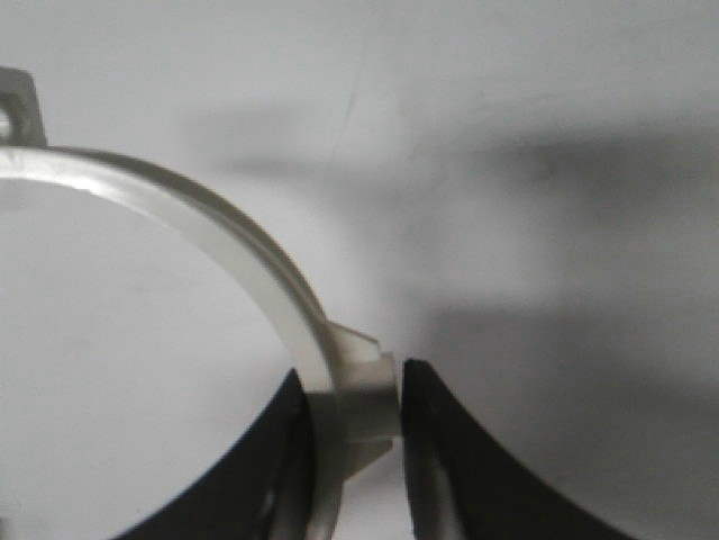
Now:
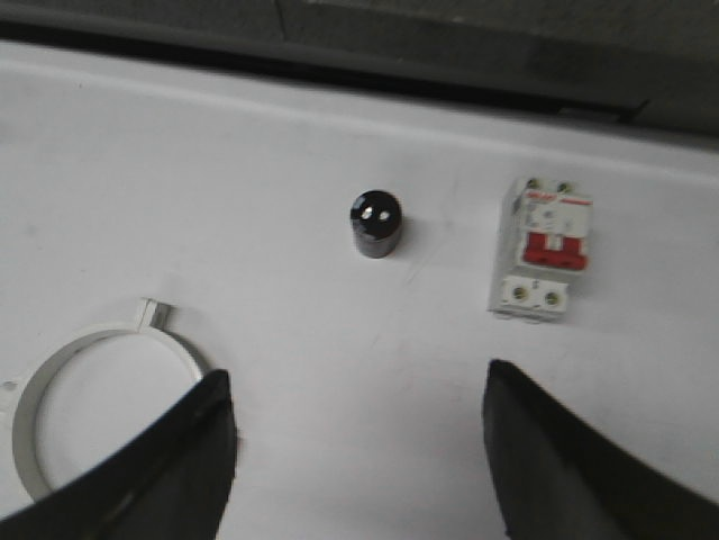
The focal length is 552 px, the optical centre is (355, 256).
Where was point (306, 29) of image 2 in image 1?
out of view
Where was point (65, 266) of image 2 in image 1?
out of view
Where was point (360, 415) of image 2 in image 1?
[352, 258]
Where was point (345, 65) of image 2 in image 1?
out of view
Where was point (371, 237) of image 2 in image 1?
out of view
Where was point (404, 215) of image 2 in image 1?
out of view
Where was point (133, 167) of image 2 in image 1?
out of view
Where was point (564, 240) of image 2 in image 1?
out of view
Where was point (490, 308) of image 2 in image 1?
out of view
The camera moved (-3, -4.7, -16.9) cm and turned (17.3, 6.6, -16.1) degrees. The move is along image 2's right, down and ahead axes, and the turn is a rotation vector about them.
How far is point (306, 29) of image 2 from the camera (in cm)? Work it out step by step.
In image 1: out of view, so can't triangulate
Depth: about 31.4 cm
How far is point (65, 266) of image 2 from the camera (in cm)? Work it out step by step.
In image 1: out of view, so can't triangulate
Depth: about 36.1 cm
